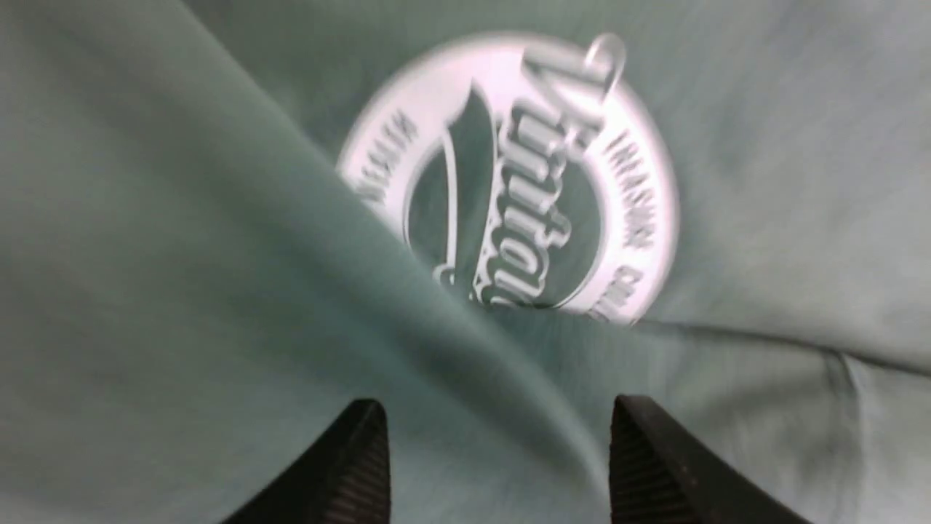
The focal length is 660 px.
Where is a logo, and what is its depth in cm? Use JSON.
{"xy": [505, 162], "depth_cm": 16.2}
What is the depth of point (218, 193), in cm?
15.7
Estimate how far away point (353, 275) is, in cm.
16.2
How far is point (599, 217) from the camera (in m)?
0.167
